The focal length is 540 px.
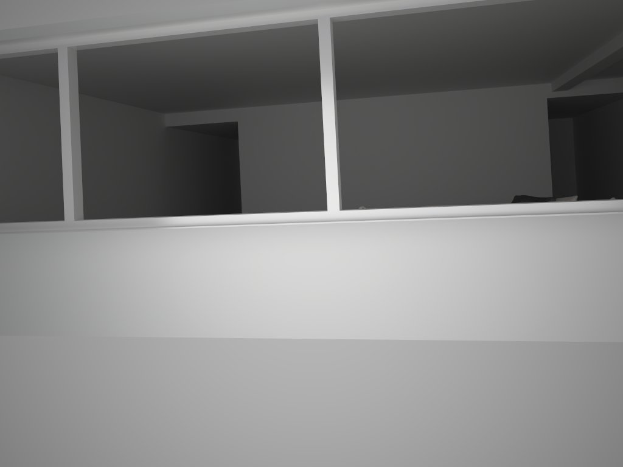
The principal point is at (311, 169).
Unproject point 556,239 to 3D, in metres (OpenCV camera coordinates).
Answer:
(1.61, 0.47, 3.53)

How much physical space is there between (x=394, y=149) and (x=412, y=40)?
3.79 metres

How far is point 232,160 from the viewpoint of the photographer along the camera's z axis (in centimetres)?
1333

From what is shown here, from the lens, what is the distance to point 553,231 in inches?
139

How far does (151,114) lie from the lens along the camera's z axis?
9.39m

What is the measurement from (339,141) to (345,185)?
77 cm

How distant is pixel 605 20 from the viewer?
199 inches

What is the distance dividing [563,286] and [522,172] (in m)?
5.47

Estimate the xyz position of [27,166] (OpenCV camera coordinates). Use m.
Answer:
(-3.38, -0.03, 6.38)

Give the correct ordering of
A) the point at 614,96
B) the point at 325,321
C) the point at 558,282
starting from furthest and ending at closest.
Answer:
1. the point at 614,96
2. the point at 325,321
3. the point at 558,282

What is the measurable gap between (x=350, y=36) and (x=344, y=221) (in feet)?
7.59

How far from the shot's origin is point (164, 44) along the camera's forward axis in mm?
5086

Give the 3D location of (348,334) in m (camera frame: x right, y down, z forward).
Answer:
(0.26, 1.17, 3.80)

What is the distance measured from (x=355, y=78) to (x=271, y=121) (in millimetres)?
2553

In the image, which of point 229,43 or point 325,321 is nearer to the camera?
point 325,321

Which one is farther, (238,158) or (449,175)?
(238,158)

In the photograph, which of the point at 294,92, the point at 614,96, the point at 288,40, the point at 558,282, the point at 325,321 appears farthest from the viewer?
the point at 614,96

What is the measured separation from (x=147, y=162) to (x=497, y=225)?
22.7 feet

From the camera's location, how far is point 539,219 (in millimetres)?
3546

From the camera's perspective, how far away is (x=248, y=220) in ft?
11.9

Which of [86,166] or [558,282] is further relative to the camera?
[86,166]

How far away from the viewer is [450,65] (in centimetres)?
676

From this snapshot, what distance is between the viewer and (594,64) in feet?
21.2
